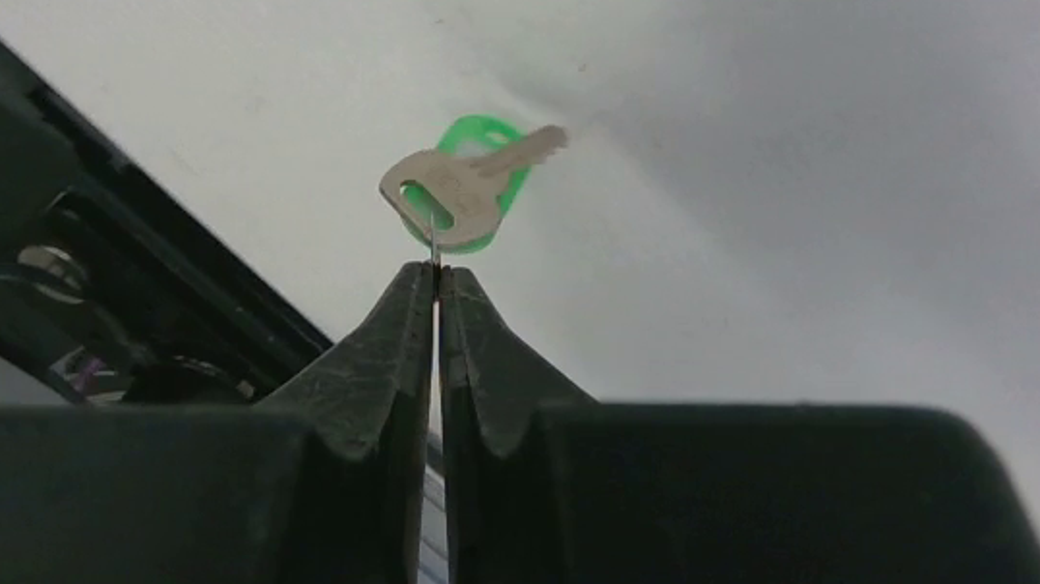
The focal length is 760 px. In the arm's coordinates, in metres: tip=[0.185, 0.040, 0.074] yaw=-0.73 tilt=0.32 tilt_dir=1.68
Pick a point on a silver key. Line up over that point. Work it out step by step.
Silver key: at (468, 186)
Going straight down, the gripper lands at: (464, 199)
Offset right in the picture ~ 0.001 m
Offset up in the picture ~ 0.001 m
Picture right, in the arm's axes = (cos(yaw), sin(yaw)) = (cos(-0.73), sin(-0.73)) = (0.745, -0.667)
Picture up, in the arm's axes = (-sin(yaw), cos(yaw)) = (0.667, 0.745)
Move = offset right * picture right + offset up * picture up = 0.001 * (0.745, -0.667) + 0.001 * (0.667, 0.745) = (0.001, 0.000) m
New position = tip + move = (0.185, 0.040) + (0.001, 0.000) = (0.186, 0.040) m
Length of the move = sqrt(0.001**2 + 0.000**2) = 0.001 m
Already lined up (within 0.02 m)? 0.001 < 0.02, so yes
